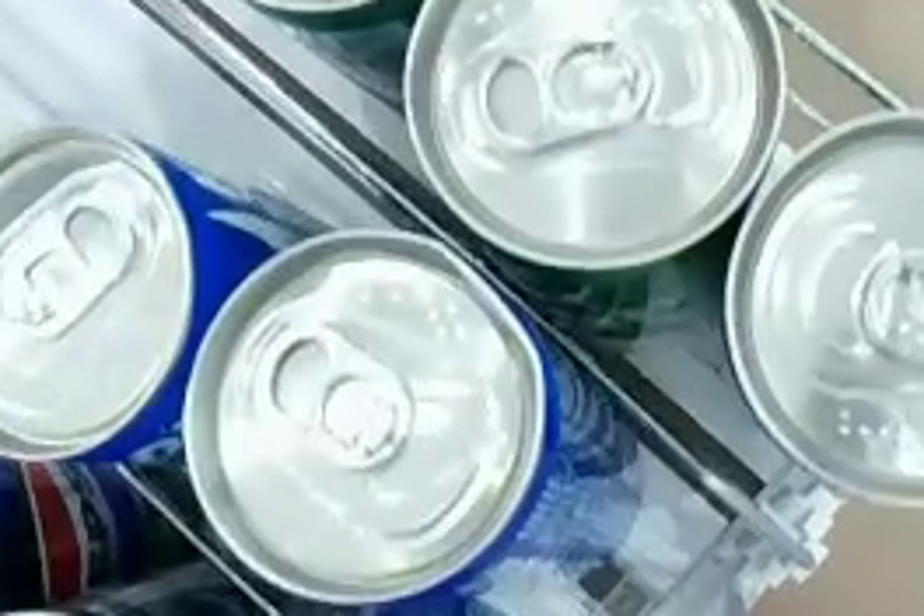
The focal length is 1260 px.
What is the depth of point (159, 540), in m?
0.270
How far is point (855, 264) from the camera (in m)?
0.157
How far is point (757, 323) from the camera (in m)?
0.159
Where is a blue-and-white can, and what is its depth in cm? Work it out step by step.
Pixel: (85, 257)
Edges: (3, 451), (153, 151)
Size in the image = sqrt((153 - 3)^2 + (451 - 151)^2) = 335 px
Actual size: about 5.2 cm
Depth = focal length * actual size / size in the image = 1260 * 5.2 / 335 = 19.6 cm
